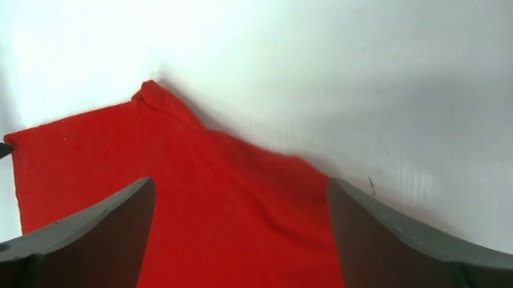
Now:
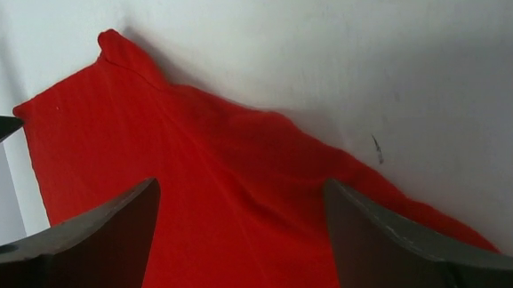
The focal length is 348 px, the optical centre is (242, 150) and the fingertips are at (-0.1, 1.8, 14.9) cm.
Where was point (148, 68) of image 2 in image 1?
[186, 114]
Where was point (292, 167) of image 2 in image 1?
[309, 196]
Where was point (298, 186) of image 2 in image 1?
[313, 210]
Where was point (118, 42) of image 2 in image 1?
[159, 91]
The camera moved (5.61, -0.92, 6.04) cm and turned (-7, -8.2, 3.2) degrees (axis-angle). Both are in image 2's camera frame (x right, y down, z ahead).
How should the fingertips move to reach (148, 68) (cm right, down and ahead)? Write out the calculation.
In image 1: (186, 114)
Lens distortion: small
Corrected for the turn = (186, 114) rotated by (7, 8.2, -3.2) degrees = (233, 73)
Parallax in x = 233 − 148 = 85 px
Pixels from centre = 233 − 242 = -9 px
Depth = (focal length × move right − pixels from centre × move ahead) / parallax = (348 × 5.61 − (-9) × 6.04) / 85 = (1952.28 − (-54.36)) / 85 = 2006.64 / 85 = 23.6 cm
Right of the camera = (x − centre x) × depth / focal length = (148 − 242) × 23.6 / 348 = -6.4 cm
Down from the camera = (y − centre y) × depth / focal length = (68 − 150) × 23.6 / 348 = -5.6 cm
From the fingertips = (right, down, depth) − fingertips = (-6.4, -5.6, 23.6) − (-0.1, 1.8, 14.9) = (-6.3, -7.4, 8.7) cm
Between the fingers? no
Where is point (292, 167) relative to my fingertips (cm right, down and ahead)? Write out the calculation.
In image 1: (309, 196)
Lens distortion: small
Corrected for the turn = (309, 196) rotated by (7, 8.2, -3.2) degrees = (363, 149)
Parallax in x = 363 − 292 = 71 px
Pixels from centre = 363 − 242 = 121 px
Depth = (focal length × move right − pixels from centre × move ahead) / parallax = (348 × 5.61 − 121 × 6.04) / 71 = (1952.28 − 730.84) / 71 = 1221.44 / 71 = 17.2 cm
Right of the camera = (x − centre x) × depth / focal length = (292 − 242) × 17.2 / 348 = 2.5 cm
Down from the camera = (y − centre y) × depth / focal length = (167 − 150) × 17.2 / 348 = 0.8 cm
From the fingertips = (right, down, depth) − fingertips = (2.5, 0.8, 17.2) − (-0.1, 1.8, 14.9) = (2.6, -1.0, 2.3) cm
Between the fingers? no
